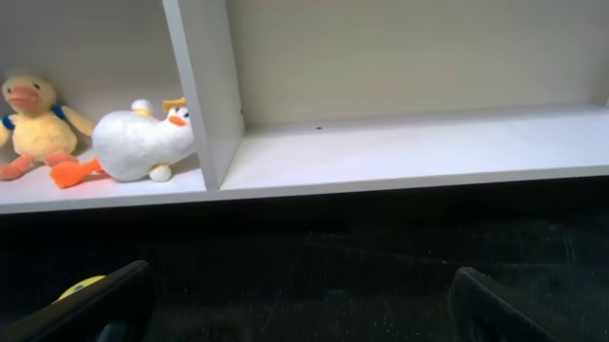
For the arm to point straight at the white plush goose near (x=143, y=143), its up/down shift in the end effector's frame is 4.8 cm down.
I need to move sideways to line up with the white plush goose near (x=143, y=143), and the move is 16.6 cm left.
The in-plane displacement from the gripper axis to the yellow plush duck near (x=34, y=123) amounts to 33.5 cm left and 5.2 cm down.
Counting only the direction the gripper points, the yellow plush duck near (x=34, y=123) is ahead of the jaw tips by 28.4 cm.
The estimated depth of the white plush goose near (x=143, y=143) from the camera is 31.4 cm.
